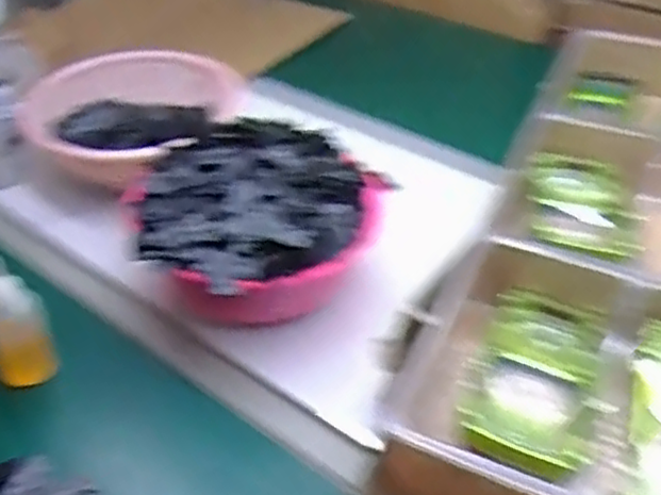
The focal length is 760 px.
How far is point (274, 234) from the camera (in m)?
0.559
